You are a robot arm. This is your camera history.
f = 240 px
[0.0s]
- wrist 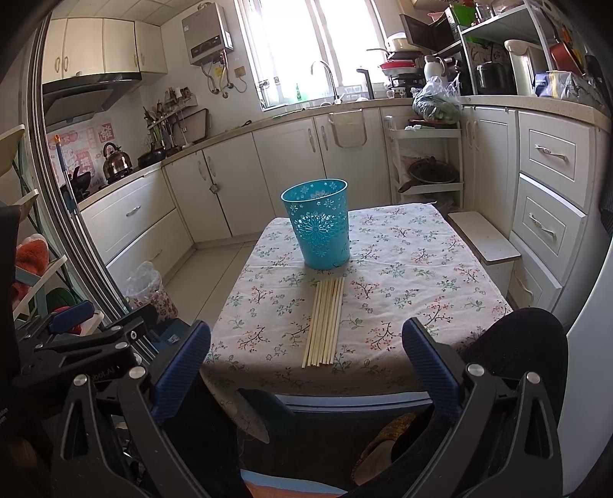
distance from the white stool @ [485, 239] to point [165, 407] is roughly 95 cm
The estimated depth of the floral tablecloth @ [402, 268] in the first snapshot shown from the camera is 43 cm.
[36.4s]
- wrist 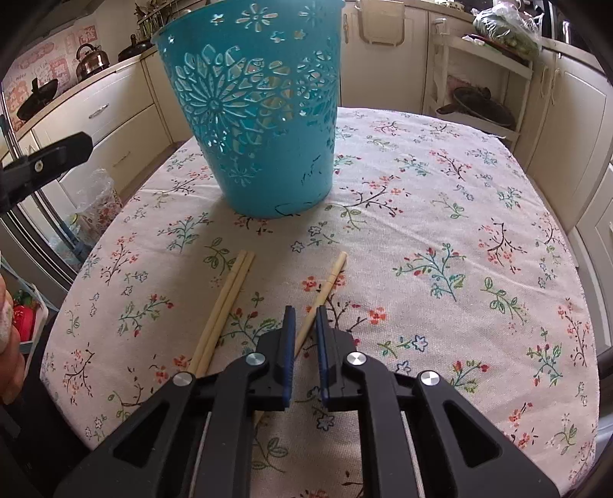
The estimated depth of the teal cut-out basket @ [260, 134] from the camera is 12 cm.
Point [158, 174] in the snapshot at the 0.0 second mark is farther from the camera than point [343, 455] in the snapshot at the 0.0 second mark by 90 cm.
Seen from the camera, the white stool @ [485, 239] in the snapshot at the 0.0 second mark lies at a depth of 69 cm.
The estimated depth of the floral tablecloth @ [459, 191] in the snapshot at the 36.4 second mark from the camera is 19 cm.
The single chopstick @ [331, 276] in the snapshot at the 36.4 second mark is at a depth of 15 cm.
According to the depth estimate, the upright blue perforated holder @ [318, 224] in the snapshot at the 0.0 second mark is 42 cm from the camera.
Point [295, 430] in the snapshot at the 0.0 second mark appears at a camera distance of 55 cm.
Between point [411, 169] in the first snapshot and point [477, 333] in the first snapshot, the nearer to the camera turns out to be point [477, 333] in the first snapshot.
